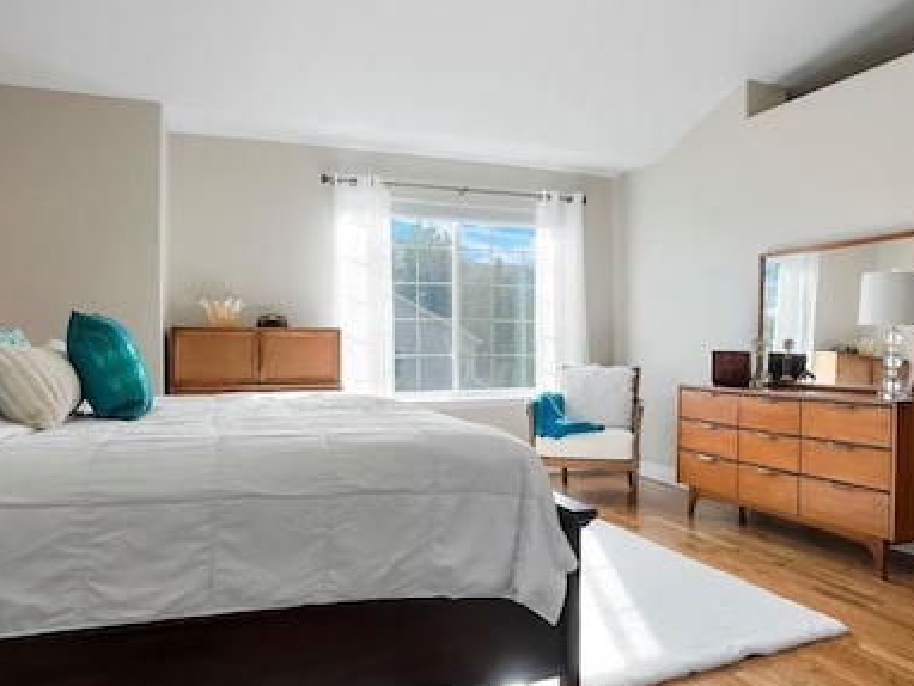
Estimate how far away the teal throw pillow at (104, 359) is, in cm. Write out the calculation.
Endpoints: (87, 311), (127, 420)
Actual size ≈ 37.4 cm
Size in pixels = √((127 - 87)² + (420 - 311)²) = 116 px
Focal length ≈ 750 px
Depth = focal length · actual size / size in pixels = 750 · 37.4 / 116 = 241.8 cm
